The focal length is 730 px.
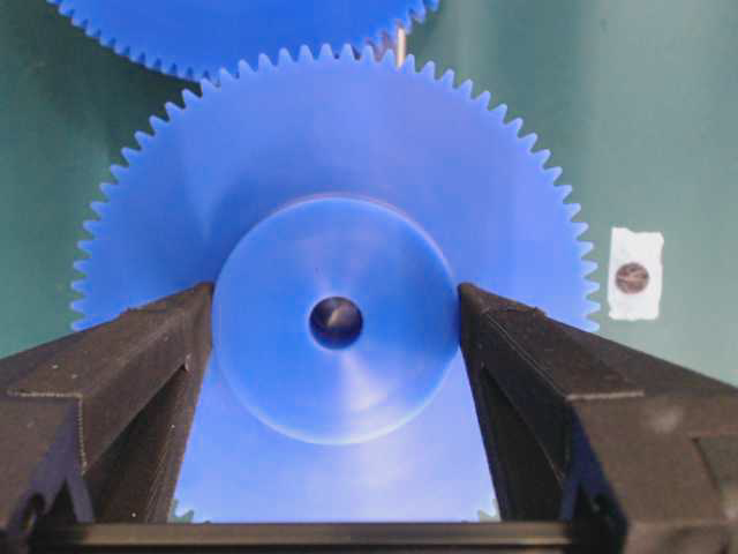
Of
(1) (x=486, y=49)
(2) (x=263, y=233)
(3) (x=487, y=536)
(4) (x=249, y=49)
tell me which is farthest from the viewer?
(1) (x=486, y=49)

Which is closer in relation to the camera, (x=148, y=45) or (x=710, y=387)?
(x=710, y=387)

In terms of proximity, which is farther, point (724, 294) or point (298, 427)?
point (724, 294)

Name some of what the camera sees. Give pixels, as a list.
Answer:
- small gear (336, 208)

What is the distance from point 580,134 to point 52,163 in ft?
0.612

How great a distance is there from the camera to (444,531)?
0.258ft

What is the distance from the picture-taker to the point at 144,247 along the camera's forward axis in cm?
16.2

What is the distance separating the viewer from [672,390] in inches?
3.59

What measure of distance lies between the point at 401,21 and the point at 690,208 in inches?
4.88

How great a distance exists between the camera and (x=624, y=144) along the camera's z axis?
0.249m

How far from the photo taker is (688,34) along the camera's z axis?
0.803 ft

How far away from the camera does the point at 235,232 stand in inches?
6.37

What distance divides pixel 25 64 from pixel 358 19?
0.445 feet

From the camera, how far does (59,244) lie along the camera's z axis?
10.46 inches

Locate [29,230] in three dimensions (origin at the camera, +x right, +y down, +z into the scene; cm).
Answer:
(-11.8, -1.5, 26.6)

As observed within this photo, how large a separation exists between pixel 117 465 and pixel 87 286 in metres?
0.051

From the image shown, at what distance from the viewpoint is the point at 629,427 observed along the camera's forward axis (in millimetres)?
85

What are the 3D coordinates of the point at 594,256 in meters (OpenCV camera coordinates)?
(0.083, -0.005, 0.253)
